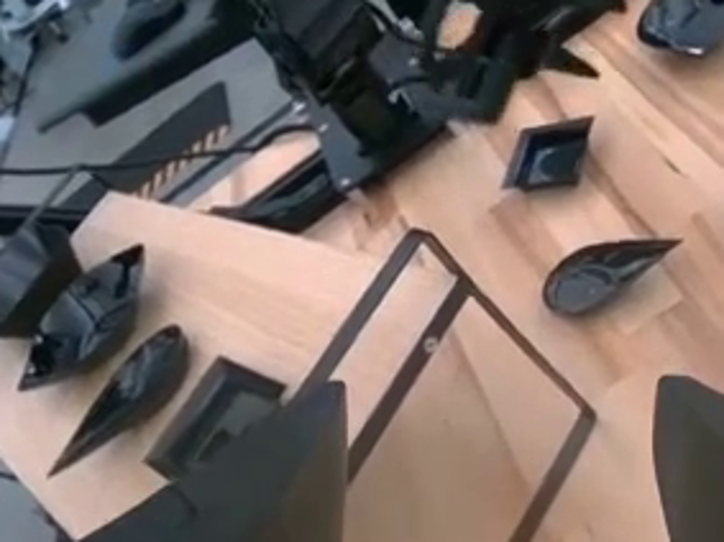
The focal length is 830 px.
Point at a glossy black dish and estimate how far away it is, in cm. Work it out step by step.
Location: (147, 379)
Edges: (53, 474), (187, 340)
Size in pixels = √((187 − 53)² + (474 − 340)²) = 190 px
Actual size ≈ 9.6 cm
Distance = focal length × actual size / size in pixels = 830 × 9.6 / 190 = 41.9 cm
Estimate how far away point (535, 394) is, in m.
0.50
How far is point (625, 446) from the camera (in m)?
0.45
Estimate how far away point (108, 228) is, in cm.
60.8
